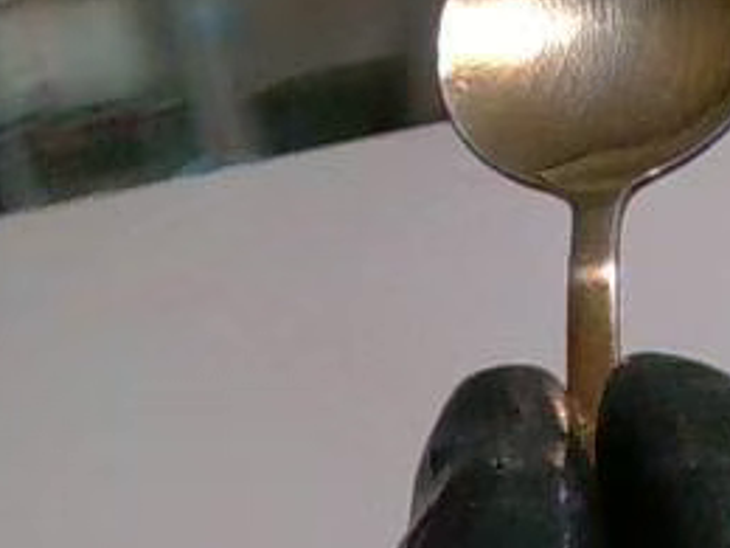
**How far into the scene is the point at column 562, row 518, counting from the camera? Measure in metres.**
Somewhere near 0.070 m.

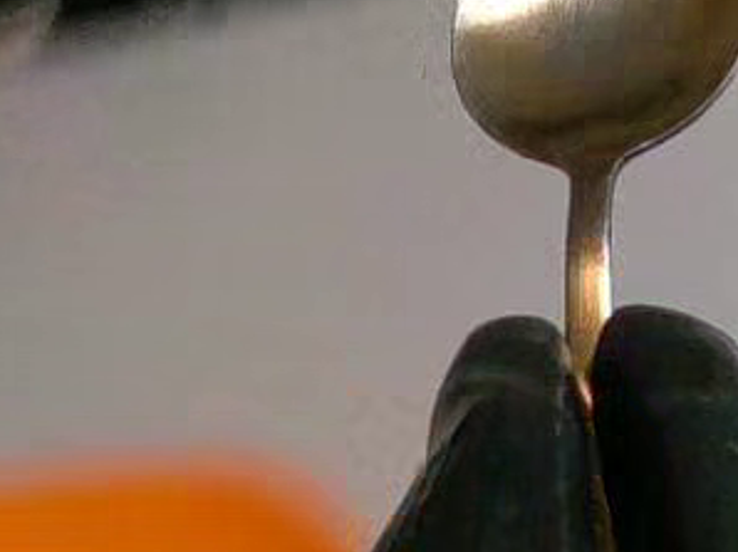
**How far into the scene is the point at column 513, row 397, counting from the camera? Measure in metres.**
Somewhere near 0.077 m.

